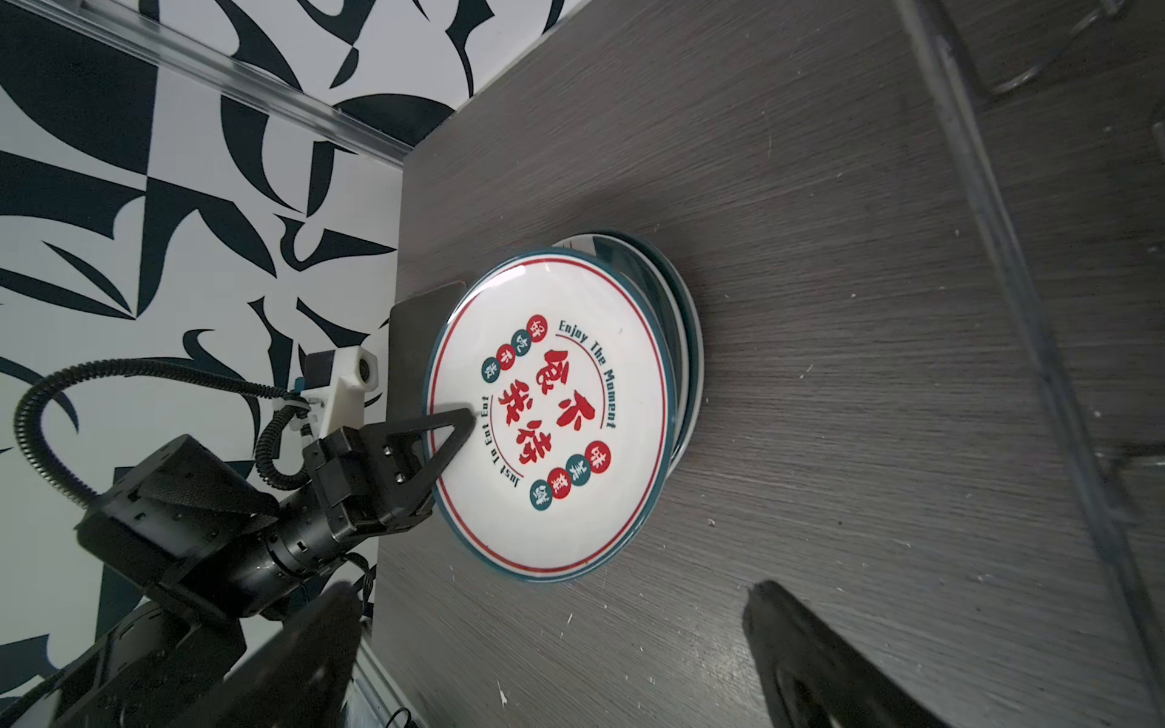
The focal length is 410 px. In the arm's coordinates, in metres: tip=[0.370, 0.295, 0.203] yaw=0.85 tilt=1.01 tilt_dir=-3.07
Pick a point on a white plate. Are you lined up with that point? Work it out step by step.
White plate: at (548, 489)
Spot straight below the gripper: (813, 511)
Offset right in the picture ~ -0.137 m
Offset up in the picture ~ 0.006 m
Picture right, in the arm's axes = (cos(yaw), sin(yaw)) = (cos(0.85), sin(0.85)) = (0.660, 0.751)
Picture up, in the arm's axes = (-sin(yaw), cos(yaw)) = (-0.751, 0.660)
Move = offset right * picture right + offset up * picture up = -0.137 * (0.660, 0.751) + 0.006 * (-0.751, 0.660) = (-0.095, -0.099) m
Target = tip + move = (0.370, 0.295) + (-0.095, -0.099) = (0.275, 0.196) m
Distance to move = sqrt((-0.095)**2 + (-0.099)**2) = 0.137 m
Lined up (within 0.02 m)? 0.137 >= 0.02, so no
